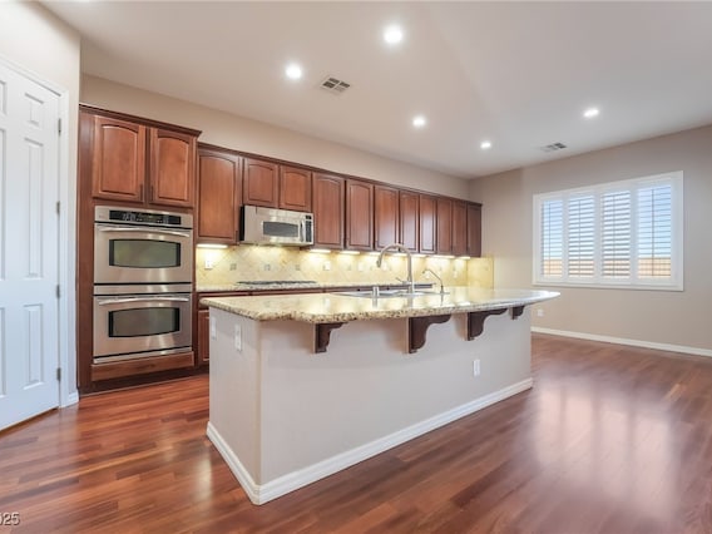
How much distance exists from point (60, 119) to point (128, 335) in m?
1.81

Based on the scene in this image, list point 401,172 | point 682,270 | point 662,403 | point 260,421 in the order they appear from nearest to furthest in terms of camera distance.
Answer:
1. point 260,421
2. point 662,403
3. point 682,270
4. point 401,172

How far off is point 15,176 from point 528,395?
426 centimetres

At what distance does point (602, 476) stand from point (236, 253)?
3.94m

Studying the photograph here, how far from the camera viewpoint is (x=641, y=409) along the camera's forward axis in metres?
2.77

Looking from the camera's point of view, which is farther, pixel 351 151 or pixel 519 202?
pixel 519 202

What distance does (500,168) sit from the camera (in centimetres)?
651

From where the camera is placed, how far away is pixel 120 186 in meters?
3.04

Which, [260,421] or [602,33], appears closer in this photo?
[260,421]

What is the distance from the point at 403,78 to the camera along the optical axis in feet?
11.1

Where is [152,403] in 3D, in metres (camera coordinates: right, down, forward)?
(-1.66, 1.10, 2.78)

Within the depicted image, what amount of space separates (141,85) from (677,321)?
23.5 ft

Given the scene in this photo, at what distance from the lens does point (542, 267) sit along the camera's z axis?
6.13 meters

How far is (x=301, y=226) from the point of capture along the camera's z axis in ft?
14.5

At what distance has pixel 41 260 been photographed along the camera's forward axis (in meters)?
2.49

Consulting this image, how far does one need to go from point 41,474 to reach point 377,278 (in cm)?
456

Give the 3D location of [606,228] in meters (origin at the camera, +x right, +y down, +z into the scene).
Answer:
(3.82, -0.59, 5.39)

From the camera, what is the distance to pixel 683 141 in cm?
471

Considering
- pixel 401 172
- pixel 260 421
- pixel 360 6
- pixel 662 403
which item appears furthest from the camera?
pixel 401 172

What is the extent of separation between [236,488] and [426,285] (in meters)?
4.14

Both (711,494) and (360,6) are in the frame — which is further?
(360,6)

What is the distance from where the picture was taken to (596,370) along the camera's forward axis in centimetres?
383

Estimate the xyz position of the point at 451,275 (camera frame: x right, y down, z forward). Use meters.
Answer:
(1.94, 0.16, 7.08)
